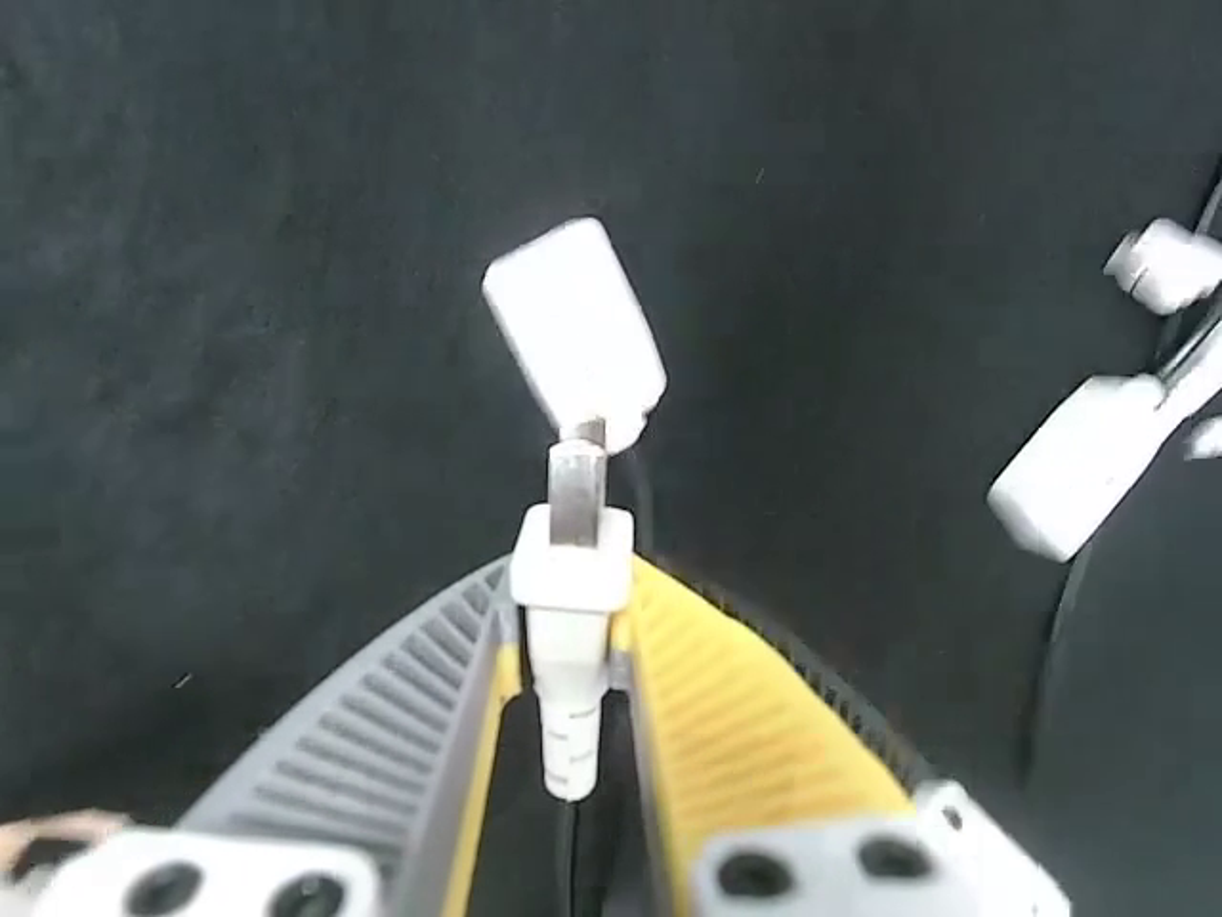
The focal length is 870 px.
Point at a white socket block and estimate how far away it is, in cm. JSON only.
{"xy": [575, 344], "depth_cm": 22.8}
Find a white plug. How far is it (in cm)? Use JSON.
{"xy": [569, 554], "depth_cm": 12.0}
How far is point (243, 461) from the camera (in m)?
0.22
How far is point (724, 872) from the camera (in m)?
0.07
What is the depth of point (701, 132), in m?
0.25
